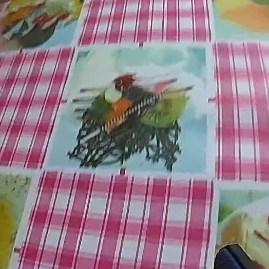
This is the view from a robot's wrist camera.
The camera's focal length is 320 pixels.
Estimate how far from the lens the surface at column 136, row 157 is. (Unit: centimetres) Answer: 22
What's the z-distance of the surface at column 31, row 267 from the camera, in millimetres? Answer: 187
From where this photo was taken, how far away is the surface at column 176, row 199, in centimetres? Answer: 20
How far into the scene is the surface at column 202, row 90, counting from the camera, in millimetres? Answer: 234
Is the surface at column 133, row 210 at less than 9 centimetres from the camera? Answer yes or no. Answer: No
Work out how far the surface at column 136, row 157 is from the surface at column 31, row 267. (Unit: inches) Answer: 4
